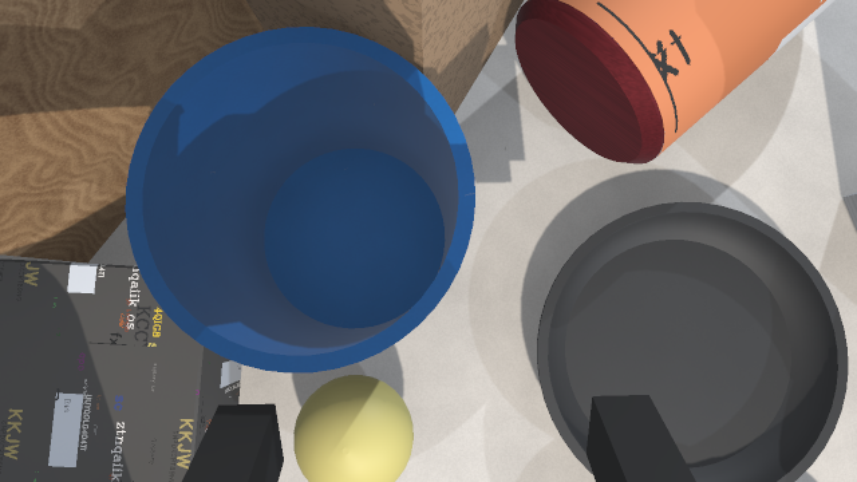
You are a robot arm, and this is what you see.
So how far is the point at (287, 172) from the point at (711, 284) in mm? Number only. 161
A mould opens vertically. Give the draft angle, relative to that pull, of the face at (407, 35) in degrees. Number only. 0
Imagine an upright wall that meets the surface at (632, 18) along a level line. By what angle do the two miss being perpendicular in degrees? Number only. 5
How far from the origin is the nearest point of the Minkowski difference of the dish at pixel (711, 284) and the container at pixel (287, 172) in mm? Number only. 35
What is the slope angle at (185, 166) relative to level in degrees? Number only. 90
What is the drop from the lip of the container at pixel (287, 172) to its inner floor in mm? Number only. 91
